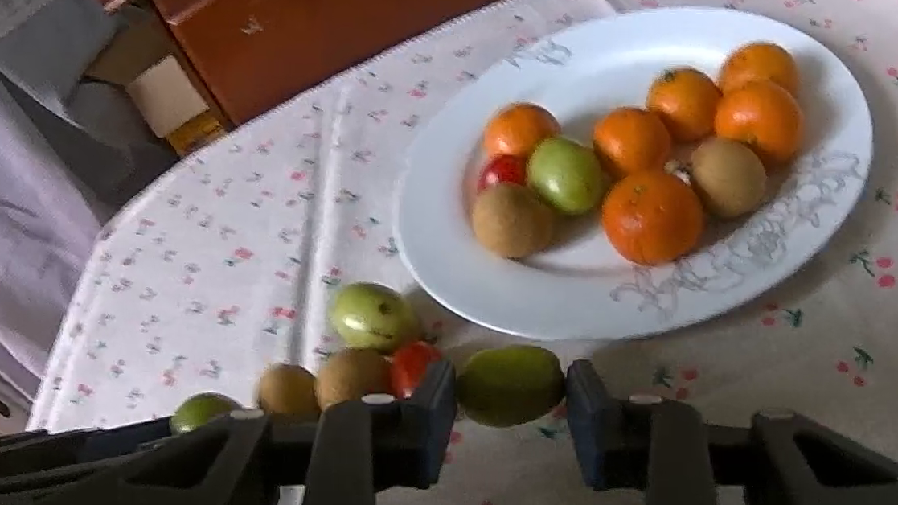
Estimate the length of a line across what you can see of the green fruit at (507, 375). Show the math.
Physical size ≈ 1.8 cm
Edges: (503, 348), (516, 424)
Size in pixels = √((516 - 503)² + (424 - 348)²) = 77 px
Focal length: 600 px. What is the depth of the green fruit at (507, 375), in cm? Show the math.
Depth = focal length × physical size / size in pixels = 600 × 1.8 / 77 = 14.0 cm
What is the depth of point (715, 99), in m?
0.224
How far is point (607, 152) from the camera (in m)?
0.224
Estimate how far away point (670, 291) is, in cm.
18.3
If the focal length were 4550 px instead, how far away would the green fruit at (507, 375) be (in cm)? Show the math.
Depth = focal length × physical size / size in pixels = 4550 × 1.8 / 77 = 106.4 cm
